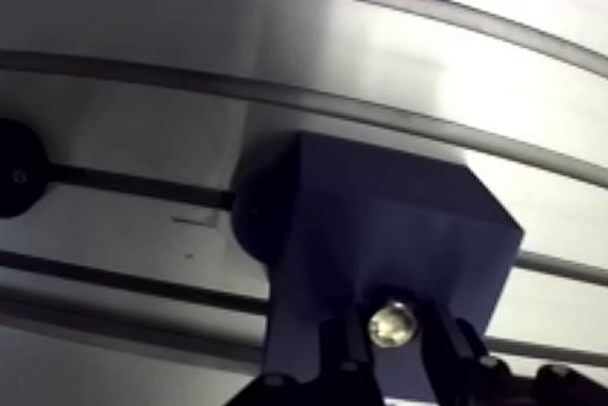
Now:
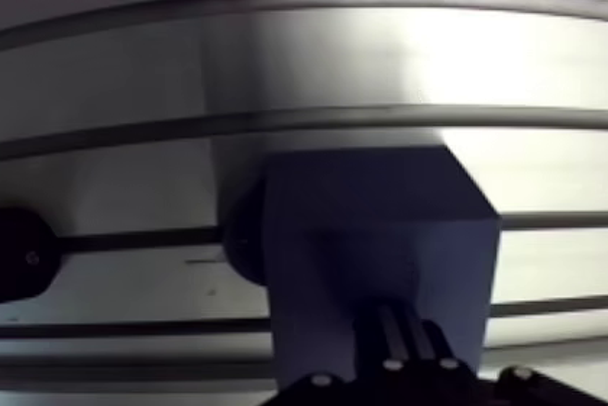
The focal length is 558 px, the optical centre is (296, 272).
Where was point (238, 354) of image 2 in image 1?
[198, 328]
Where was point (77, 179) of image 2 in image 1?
[89, 107]
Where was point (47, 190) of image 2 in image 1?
[54, 111]
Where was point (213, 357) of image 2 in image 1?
[172, 326]
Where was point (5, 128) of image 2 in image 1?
[32, 37]
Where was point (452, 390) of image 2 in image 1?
on the gripper
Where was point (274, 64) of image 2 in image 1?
[317, 44]
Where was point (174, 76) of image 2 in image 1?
[218, 29]
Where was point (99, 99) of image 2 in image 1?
[136, 32]
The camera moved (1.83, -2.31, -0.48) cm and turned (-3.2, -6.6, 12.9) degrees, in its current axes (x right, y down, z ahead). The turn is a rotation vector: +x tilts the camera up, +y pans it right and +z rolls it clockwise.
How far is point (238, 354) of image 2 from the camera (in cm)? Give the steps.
Same point in image 1: (198, 328)
Lens distortion: small
Corrected for the turn = (198, 328) rotated by (3.2, 6.6, -12.9) degrees = (274, 309)
Disparity in y = 309 − 354 = -45 px
Pixels from centre = 309 − 272 = 37 px
Depth = (focal length × move down − pixels from centre × move ahead) / disparity = (558 × (-2.31) − 37 × (-0.48)) / (-45) = (-1288.98 − (-17.76)) / (-45) = -1271.22 / (-45) = 28.2 cm
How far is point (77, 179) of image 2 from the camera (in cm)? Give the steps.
Same point in image 1: (89, 107)
Lens distortion: too large to triangulate
Depth ≈ 22.8 cm
